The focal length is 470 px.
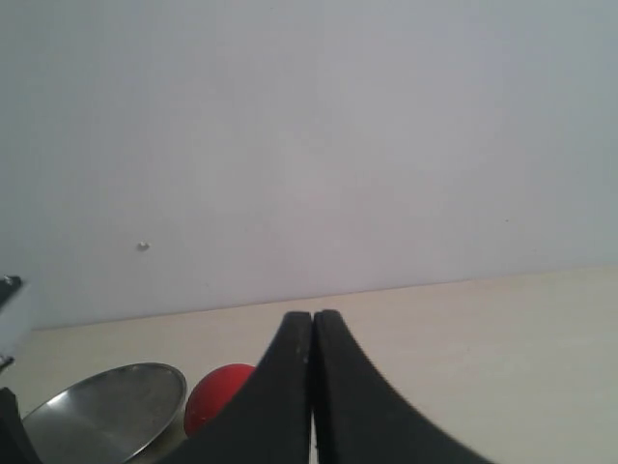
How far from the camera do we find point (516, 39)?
1.840ft

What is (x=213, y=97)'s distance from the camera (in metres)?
0.659

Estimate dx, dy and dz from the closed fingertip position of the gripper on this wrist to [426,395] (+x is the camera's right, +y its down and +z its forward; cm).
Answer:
(11.2, 14.2, 33.9)

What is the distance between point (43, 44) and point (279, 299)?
50.3 cm

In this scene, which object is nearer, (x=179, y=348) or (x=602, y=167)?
(x=602, y=167)

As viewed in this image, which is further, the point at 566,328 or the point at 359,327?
the point at 359,327

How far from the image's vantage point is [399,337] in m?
0.567

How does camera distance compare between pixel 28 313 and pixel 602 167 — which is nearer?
pixel 602 167

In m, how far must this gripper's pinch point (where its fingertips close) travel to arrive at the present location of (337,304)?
0.573

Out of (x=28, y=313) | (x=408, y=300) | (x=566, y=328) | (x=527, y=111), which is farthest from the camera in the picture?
(x=28, y=313)

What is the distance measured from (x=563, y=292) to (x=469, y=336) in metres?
0.144

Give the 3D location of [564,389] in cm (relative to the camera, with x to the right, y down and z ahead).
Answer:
(22.9, 15.8, 43.0)

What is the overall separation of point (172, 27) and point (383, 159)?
333mm

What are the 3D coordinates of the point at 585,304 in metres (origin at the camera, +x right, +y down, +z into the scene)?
(0.318, 0.106, 0.551)

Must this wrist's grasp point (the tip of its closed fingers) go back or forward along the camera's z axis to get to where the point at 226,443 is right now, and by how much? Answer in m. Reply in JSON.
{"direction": "back", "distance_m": 0.055}

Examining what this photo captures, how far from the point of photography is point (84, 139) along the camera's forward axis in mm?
723

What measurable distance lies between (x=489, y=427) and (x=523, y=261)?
30.3 cm

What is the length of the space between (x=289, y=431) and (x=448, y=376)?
456 millimetres

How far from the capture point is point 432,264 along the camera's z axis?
0.676 m

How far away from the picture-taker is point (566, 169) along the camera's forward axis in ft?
1.963

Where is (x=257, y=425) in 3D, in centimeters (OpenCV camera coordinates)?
(-0.7, 3.1, 7.0)

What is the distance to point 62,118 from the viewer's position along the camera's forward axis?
2.353 feet

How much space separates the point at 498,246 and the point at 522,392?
9.87 inches

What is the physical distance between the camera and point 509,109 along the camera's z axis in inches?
23.13

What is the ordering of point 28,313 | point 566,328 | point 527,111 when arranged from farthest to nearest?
point 28,313 > point 527,111 > point 566,328

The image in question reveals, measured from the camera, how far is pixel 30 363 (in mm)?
731

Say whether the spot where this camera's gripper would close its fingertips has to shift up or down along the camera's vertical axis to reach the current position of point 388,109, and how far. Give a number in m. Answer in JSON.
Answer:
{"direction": "up", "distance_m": 0.166}
